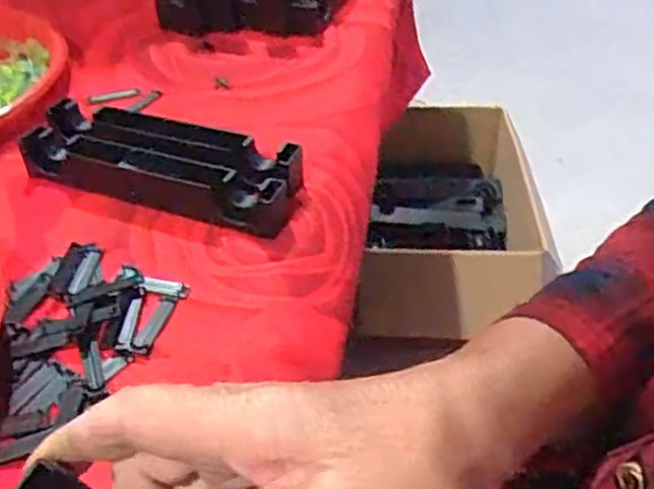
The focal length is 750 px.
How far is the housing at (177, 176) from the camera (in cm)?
49.8
